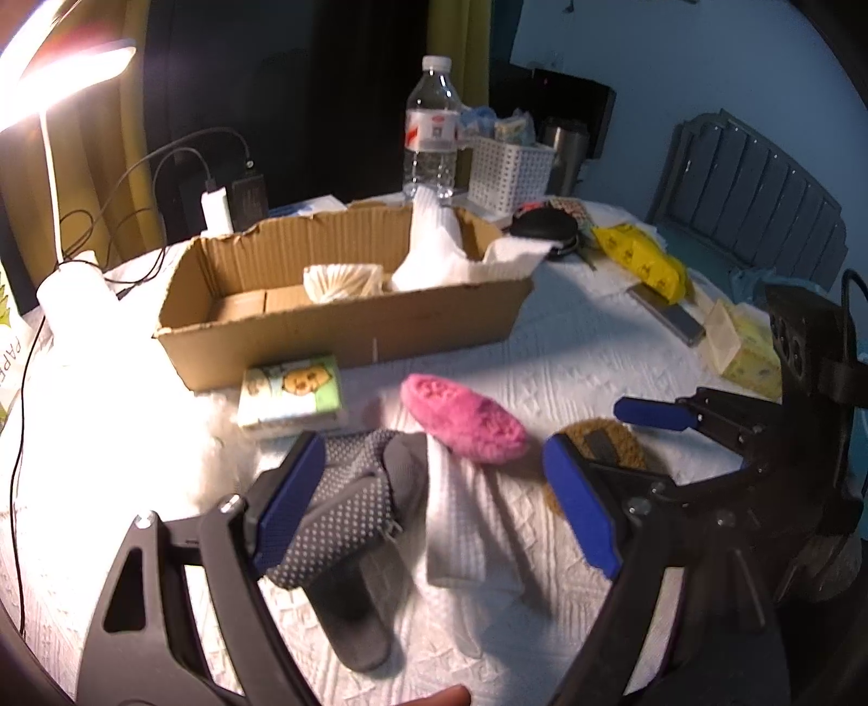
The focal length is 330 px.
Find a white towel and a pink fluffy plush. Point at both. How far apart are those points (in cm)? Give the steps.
White towel: pixel (465, 574), depth: about 11.4 cm
Pink fluffy plush: pixel (459, 417), depth: about 16.7 cm
Gap across the image: about 5.8 cm
Depth gap = 16.7 - 11.4 = 5.3 cm
Total distance = sqrt(gap across the image^2 + depth gap^2) = sqrt(5.8^2 + 5.3^2) = 7.9 cm
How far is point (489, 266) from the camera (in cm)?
20.3
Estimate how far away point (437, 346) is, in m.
0.24
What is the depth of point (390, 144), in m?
0.84
